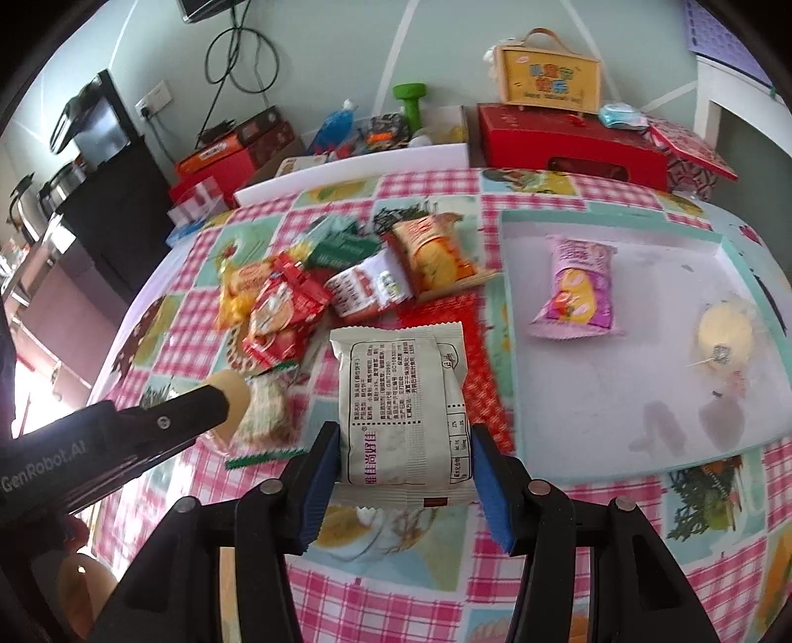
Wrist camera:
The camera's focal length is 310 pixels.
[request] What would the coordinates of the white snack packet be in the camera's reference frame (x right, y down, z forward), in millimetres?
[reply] (1, 20, 117)
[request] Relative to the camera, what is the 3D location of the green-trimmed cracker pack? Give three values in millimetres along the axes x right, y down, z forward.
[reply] (-93, 49, 189)
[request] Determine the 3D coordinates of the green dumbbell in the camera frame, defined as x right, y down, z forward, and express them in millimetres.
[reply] (20, -523, 487)
